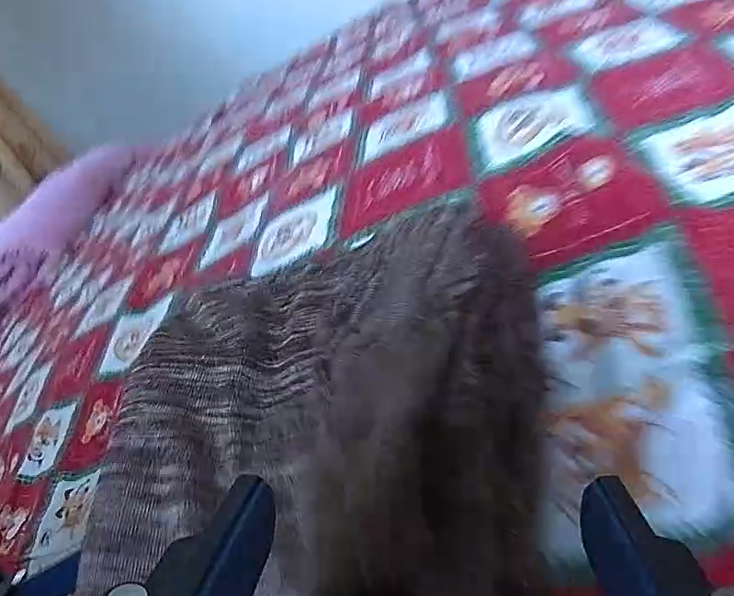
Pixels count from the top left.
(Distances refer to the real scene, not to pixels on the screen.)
The distance from the spot at pixel (239,145) to the spot at pixel (575,589) is 791 mm.
The camera's distance to the spot at pixel (575,589) comes out to 144 mm.
Comparing the spot at pixel (181,156) with the spot at pixel (491,458), the nearer to the camera is the spot at pixel (491,458).
The estimated depth of the spot at pixel (239,145) from the camera is 822 mm.
The estimated depth of the spot at pixel (300,37) from the camera is 1899 mm.
Seen from the camera, the spot at pixel (574,142) lies at a depth of 324 mm.
The real-world distance between the spot at pixel (300,37) and the spot at pixel (669,264) is approximately 1964 mm.
